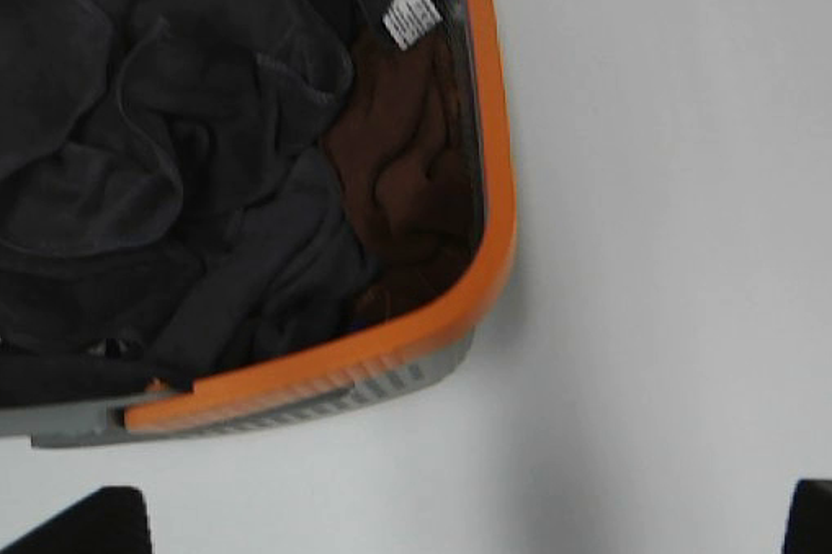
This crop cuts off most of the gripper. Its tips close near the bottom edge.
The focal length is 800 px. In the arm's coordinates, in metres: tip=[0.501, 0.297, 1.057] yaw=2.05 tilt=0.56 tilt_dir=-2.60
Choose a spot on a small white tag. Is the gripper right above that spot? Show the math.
Small white tag: at (414, 8)
Spot straight below the gripper: (475, 501)
Gap right in the picture ≈ -0.032 m
Gap up in the picture ≈ 0.242 m
Picture right, in the arm's axes = (cos(yaw), sin(yaw)) = (cos(2.05), sin(2.05)) = (-0.461, 0.887)
Picture up, in the arm's axes = (-sin(yaw), cos(yaw)) = (-0.887, -0.461)
Move = gap right × picture right + gap up × picture up = -0.032 × (-0.461, 0.887) + 0.242 × (-0.887, -0.461) = (-0.200, -0.140) m
Target = tip + move = (0.501, 0.297) + (-0.200, -0.140) = (0.301, 0.157) m
Length of the move = √((-0.200)² + (-0.140)²) = 0.244 m
Lined up (within 0.02 m)? 0.244 ≥ 0.02, so no
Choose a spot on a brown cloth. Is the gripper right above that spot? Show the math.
Brown cloth: at (414, 169)
Spot straight below the gripper: (475, 501)
Gap right in the picture ≈ -0.029 m
Gap up in the picture ≈ 0.152 m
Picture right, in the arm's axes = (cos(yaw), sin(yaw)) = (cos(2.05), sin(2.05)) = (-0.461, 0.887)
Picture up, in the arm's axes = (-sin(yaw), cos(yaw)) = (-0.887, -0.461)
Move = gap right × picture right + gap up × picture up = -0.029 × (-0.461, 0.887) + 0.152 × (-0.887, -0.461) = (-0.121, -0.096) m
Target = tip + move = (0.501, 0.297) + (-0.121, -0.096) = (0.380, 0.201) m
Length of the move = √((-0.121)² + (-0.096)²) = 0.154 m
Lined up (within 0.02 m)? 0.154 ≥ 0.02, so no
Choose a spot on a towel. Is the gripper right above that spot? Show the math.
Towel: at (146, 187)
Spot straight below the gripper: (475, 501)
Gap right in the picture ≈ -0.168 m
Gap up in the picture ≈ 0.156 m
Picture right, in the arm's axes = (cos(yaw), sin(yaw)) = (cos(2.05), sin(2.05)) = (-0.461, 0.887)
Picture up, in the arm's axes = (-sin(yaw), cos(yaw)) = (-0.887, -0.461)
Move = gap right × picture right + gap up × picture up = -0.168 × (-0.461, 0.887) + 0.156 × (-0.887, -0.461) = (-0.061, -0.221) m
Target = tip + move = (0.501, 0.297) + (-0.061, -0.221) = (0.440, 0.076) m
Length of the move = √((-0.061)² + (-0.221)²) = 0.229 m
Lined up (within 0.02 m)? 0.229 ≥ 0.02, so no
